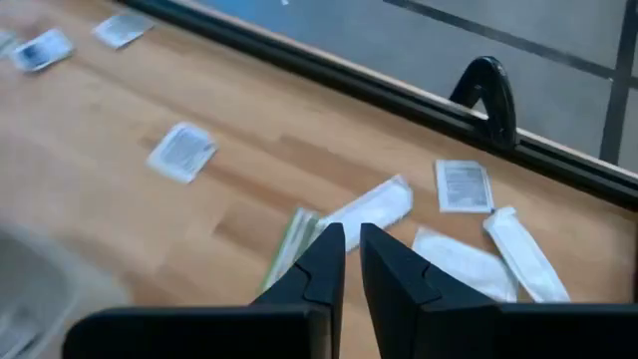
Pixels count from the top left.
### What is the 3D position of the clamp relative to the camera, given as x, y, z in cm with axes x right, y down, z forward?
[15.5, -8.1, 30.2]

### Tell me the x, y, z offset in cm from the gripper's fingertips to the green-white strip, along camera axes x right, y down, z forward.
[-4.0, 3.5, 16.3]

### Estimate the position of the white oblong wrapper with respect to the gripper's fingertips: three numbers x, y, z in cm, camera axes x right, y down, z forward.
[2.9, 0.9, 17.6]

